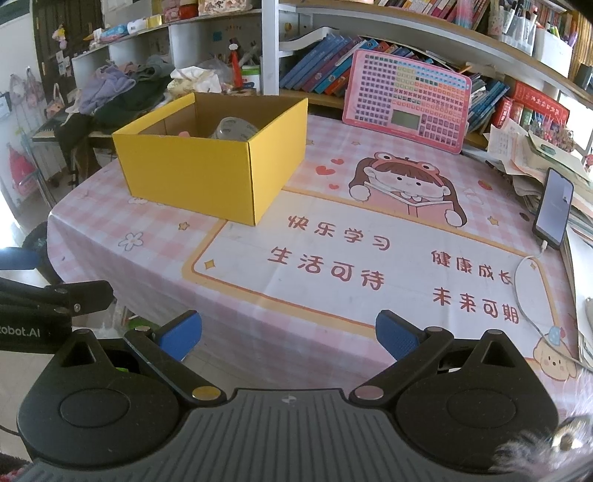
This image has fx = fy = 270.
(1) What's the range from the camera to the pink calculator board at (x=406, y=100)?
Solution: 56.5 cm
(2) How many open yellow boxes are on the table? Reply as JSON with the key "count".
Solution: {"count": 1}
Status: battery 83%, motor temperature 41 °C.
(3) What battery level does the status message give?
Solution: 83%
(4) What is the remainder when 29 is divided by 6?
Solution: The remainder is 5.
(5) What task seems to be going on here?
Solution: A gripper seems to be putting items into a container on the table or taking them out of it.
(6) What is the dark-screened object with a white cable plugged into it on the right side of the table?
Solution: It is a smartphone.
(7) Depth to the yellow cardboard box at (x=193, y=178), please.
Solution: 33.1 cm
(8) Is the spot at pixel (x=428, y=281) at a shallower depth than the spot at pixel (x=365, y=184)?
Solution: yes
